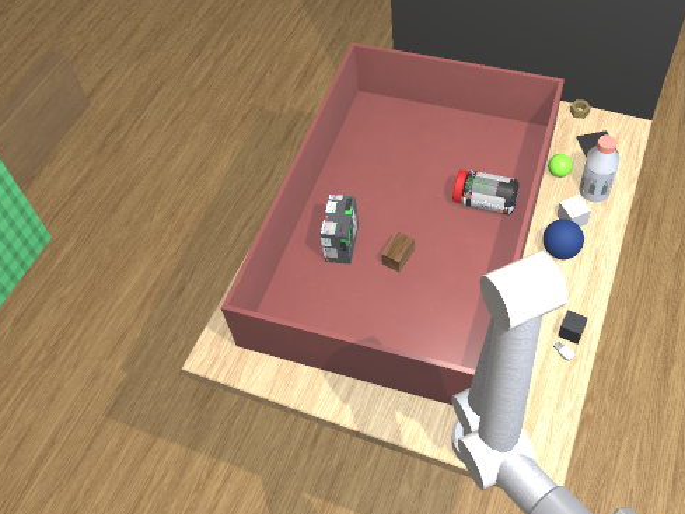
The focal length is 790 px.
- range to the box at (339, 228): 4.2 feet.
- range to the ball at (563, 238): 4.1 feet.
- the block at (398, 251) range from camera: 4.3 feet.
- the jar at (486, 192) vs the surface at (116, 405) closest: The jar at (486, 192).
